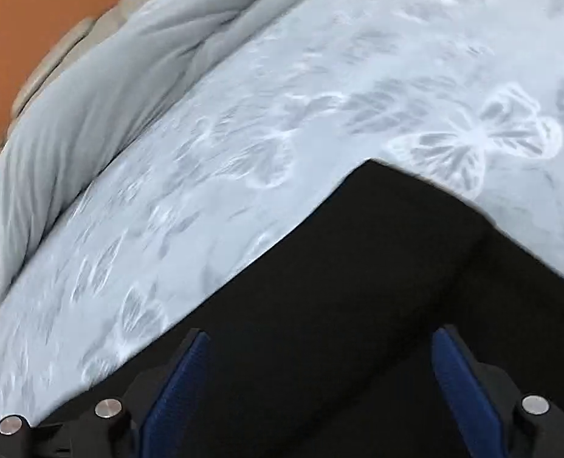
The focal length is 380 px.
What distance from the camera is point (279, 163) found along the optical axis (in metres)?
0.336

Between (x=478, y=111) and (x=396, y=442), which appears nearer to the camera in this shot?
(x=396, y=442)

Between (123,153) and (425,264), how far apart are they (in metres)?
0.817

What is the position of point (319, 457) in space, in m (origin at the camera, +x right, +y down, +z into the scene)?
(0.015, 0.102, 0.144)

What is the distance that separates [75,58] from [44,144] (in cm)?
99.6

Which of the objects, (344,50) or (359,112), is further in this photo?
(344,50)

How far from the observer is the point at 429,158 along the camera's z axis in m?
0.226

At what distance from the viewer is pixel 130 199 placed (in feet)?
1.821

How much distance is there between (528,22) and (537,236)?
243mm

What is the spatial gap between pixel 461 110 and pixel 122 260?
39.4cm

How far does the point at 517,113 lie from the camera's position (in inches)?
7.91

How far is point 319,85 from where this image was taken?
1.299 ft

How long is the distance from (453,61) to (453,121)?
0.091 m

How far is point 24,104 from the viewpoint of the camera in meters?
1.503

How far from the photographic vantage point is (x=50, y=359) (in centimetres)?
40.9

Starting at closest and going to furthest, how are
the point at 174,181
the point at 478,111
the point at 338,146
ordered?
the point at 478,111 < the point at 338,146 < the point at 174,181

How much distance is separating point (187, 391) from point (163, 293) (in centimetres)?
24.1

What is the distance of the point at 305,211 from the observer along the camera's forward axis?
27.1 cm

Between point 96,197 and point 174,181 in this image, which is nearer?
point 174,181

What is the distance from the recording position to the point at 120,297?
0.375 meters

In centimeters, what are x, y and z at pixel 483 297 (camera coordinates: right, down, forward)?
(8.5, 2.9, 14.0)

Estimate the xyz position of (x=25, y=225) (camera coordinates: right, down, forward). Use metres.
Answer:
(-0.682, -0.010, 0.820)

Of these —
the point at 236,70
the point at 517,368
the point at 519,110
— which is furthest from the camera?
the point at 236,70
